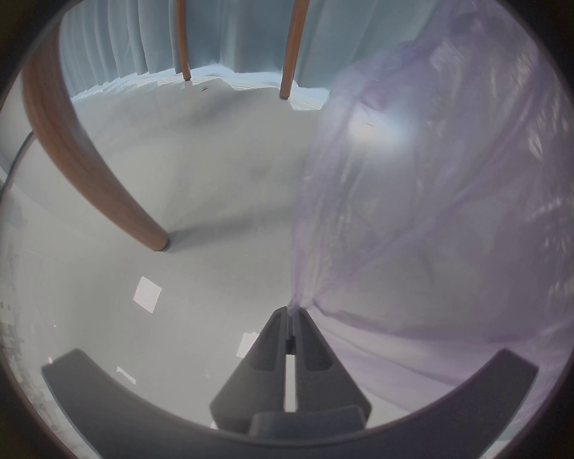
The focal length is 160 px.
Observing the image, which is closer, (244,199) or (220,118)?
(244,199)

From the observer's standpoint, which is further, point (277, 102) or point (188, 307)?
point (277, 102)

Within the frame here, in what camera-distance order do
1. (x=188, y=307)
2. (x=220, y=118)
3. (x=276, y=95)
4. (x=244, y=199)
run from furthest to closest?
(x=276, y=95)
(x=220, y=118)
(x=244, y=199)
(x=188, y=307)

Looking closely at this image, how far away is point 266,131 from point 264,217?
18.5 centimetres

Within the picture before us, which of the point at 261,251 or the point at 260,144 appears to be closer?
the point at 261,251

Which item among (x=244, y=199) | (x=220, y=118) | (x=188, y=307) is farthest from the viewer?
(x=220, y=118)

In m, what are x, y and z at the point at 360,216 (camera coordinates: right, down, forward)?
(0.103, -0.019, 0.202)

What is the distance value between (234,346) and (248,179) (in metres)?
0.220

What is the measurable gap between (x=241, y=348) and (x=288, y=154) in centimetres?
29.2

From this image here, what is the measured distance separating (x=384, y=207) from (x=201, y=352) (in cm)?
31.4

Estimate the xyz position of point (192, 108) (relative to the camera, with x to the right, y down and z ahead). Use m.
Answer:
(-0.219, -0.285, 0.268)

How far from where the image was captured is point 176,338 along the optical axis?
0.433 feet

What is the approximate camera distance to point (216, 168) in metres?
0.219

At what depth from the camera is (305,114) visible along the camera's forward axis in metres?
0.317

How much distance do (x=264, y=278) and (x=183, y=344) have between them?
5.00 inches

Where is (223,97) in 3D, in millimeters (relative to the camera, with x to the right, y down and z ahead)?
(-157, -332, 298)

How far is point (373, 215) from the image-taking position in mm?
206

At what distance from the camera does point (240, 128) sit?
0.261 m

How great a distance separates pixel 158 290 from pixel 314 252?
197 millimetres

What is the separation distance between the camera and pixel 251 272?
178 millimetres

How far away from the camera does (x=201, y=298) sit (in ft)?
0.510

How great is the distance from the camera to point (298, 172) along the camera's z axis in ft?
0.796

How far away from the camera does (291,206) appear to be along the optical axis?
0.215 meters
